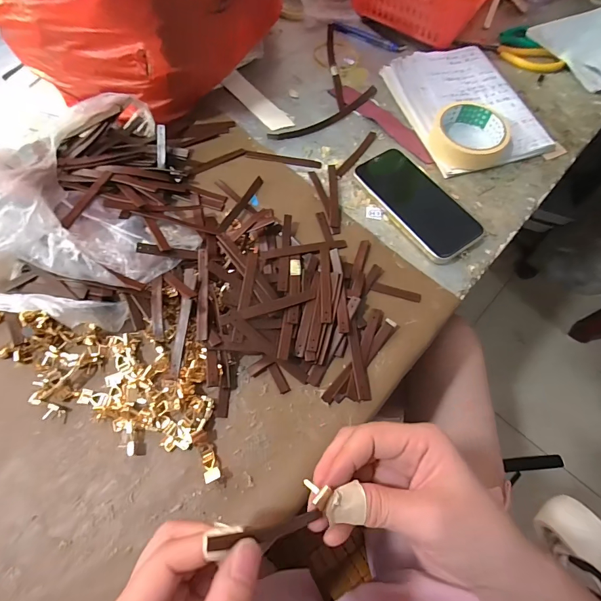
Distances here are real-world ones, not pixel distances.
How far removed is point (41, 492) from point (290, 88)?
1.791ft

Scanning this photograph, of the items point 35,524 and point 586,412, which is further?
point 586,412

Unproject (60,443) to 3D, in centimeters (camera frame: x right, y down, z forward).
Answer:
(-20.3, 12.1, 31.1)

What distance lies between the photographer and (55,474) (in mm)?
301

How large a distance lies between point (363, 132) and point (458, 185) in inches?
5.58

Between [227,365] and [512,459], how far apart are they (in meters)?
0.996

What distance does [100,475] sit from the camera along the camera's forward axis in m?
0.302

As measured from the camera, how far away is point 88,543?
282 millimetres

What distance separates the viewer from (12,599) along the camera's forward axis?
26.4cm

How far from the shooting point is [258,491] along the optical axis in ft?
0.991

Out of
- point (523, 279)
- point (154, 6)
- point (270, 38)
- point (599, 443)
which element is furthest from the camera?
point (523, 279)

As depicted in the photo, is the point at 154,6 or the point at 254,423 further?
the point at 154,6

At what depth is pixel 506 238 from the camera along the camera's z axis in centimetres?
42.4

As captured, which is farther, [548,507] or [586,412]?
[586,412]

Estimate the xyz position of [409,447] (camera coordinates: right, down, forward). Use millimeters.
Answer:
(65, 88, 221)

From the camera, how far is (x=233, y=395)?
0.334 meters

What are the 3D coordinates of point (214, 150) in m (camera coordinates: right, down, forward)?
(-0.108, -0.189, 0.463)

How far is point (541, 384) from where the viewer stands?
1.081 m

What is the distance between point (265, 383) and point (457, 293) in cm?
22.1

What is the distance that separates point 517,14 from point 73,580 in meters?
0.945

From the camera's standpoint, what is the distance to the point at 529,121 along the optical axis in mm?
491

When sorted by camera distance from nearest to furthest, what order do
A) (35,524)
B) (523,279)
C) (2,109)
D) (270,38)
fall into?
(35,524) → (2,109) → (270,38) → (523,279)
